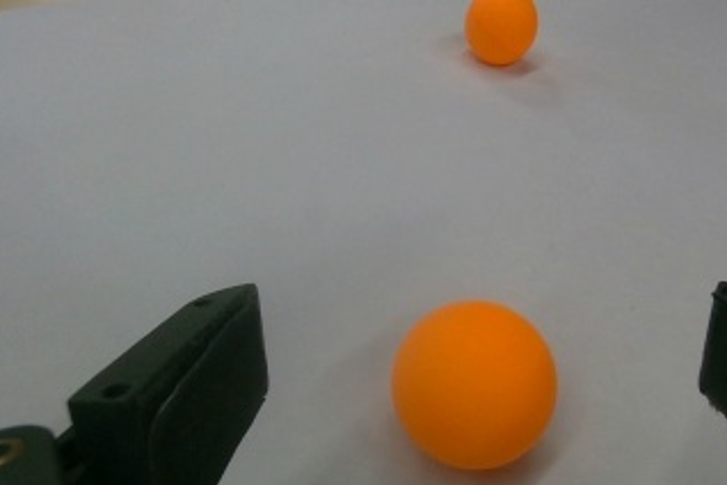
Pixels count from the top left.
The span of the orange ball at (474, 374) from edge to edge is 3.8 cm.
Seen from the camera, the orange ball at (474, 374) lies at a depth of 10.7 cm.
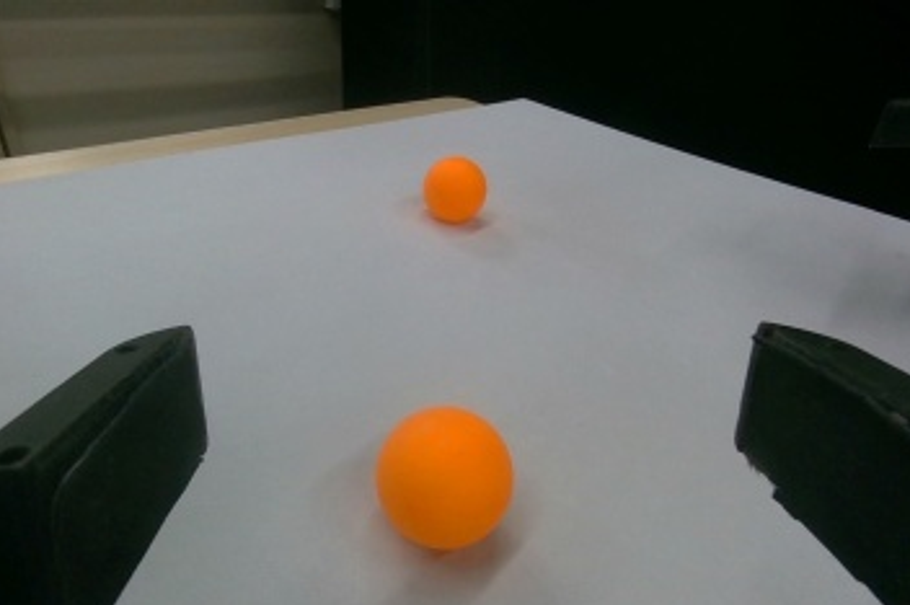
Seen from the camera, the orange ball at (445, 464) lies at a depth of 15.0 cm.
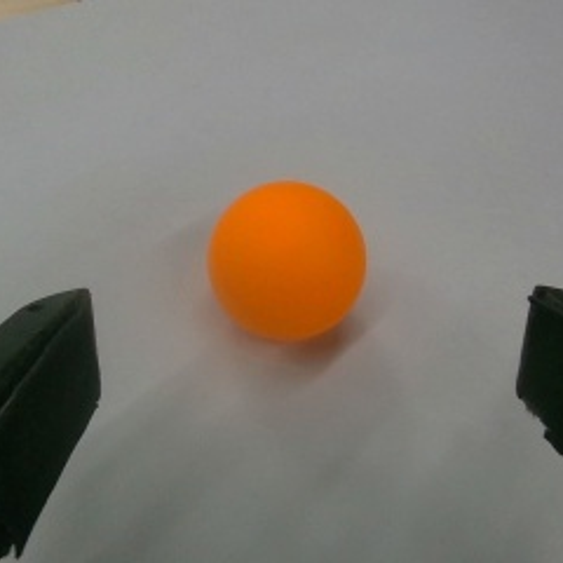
Seen from the camera, the orange ball lies at a depth of 11.5 cm.
